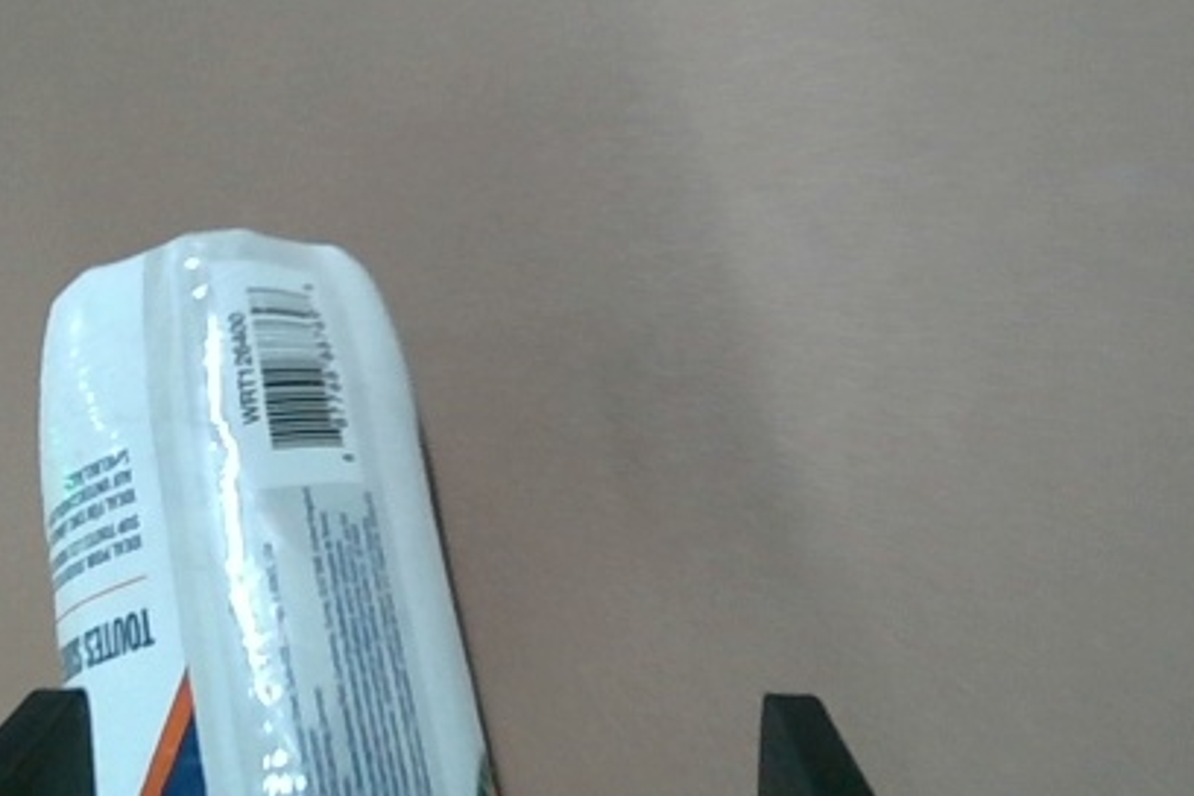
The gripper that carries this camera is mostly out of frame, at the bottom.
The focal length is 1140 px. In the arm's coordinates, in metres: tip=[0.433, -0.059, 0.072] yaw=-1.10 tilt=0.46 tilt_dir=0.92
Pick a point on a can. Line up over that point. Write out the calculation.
Can: pixel (288, 674)
Spot straight below the gripper: (459, 754)
Error right in the picture ≈ -0.022 m
Error up in the picture ≈ 0.012 m
Picture right, in the arm's axes = (cos(yaw), sin(yaw)) = (cos(-1.10), sin(-1.10)) = (0.454, -0.891)
Picture up, in the arm's axes = (-sin(yaw), cos(yaw)) = (0.891, 0.454)
Move = error right · picture right + error up · picture up = -0.022 · (0.454, -0.891) + 0.012 · (0.891, 0.454) = (0.001, 0.025) m
Goal = tip + move = (0.433, -0.059) + (0.001, 0.025) = (0.434, -0.034) m
Distance to move = √(0.001² + 0.025²) = 0.025 m
Lined up to begin with (within 0.02 m)? 0.025 ≥ 0.02, so no
